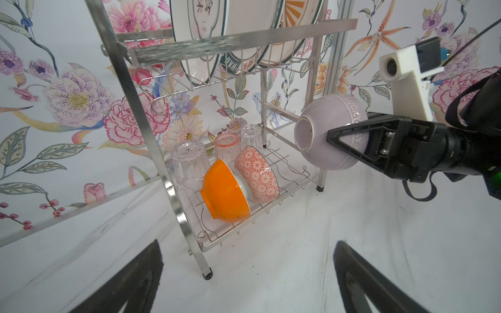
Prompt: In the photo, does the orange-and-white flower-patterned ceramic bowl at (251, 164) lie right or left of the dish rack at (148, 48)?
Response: right

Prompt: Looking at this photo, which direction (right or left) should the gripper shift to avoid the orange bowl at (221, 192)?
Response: right

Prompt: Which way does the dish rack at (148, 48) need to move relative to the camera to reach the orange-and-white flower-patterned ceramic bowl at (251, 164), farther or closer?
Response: farther

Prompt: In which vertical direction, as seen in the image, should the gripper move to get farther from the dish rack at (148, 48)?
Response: down

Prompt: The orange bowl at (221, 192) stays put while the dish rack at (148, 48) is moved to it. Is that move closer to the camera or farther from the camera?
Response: farther

